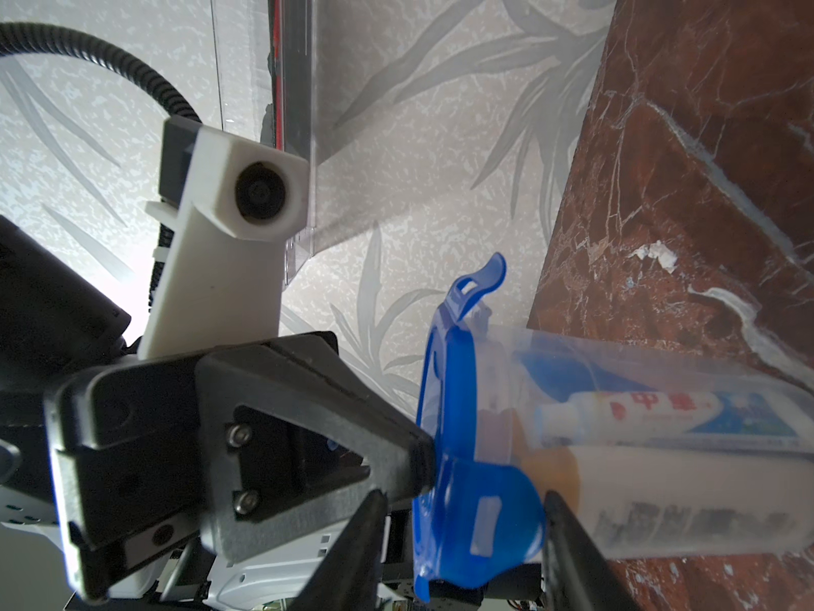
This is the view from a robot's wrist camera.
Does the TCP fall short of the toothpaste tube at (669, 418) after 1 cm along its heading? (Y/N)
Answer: Y.
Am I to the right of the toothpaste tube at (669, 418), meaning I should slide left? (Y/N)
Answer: N.
